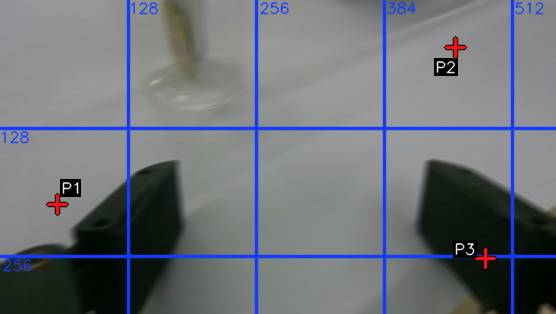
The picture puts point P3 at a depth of 7 cm.
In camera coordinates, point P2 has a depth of 19 cm.
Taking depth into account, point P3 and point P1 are 13 cm apart.
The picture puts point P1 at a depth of 11 cm.
